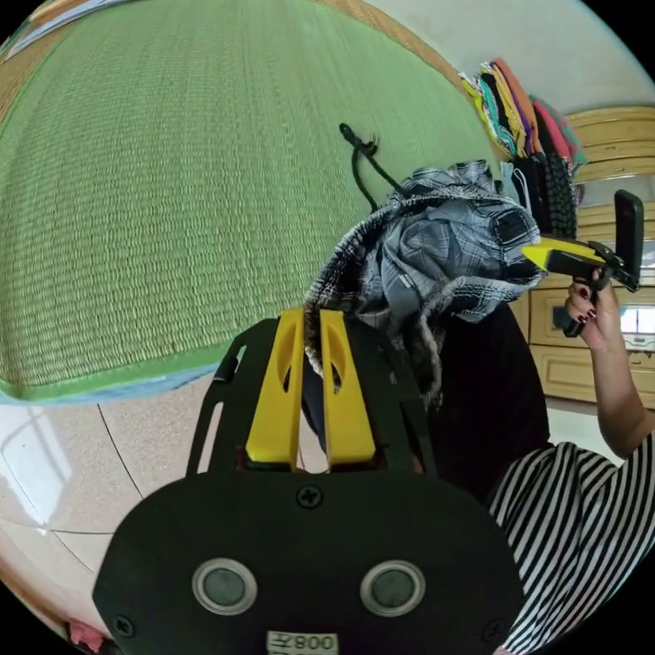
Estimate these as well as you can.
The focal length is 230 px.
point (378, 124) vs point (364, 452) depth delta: 15.6 centimeters
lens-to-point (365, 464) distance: 6.4 centimeters
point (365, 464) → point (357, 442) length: 0.7 centimeters
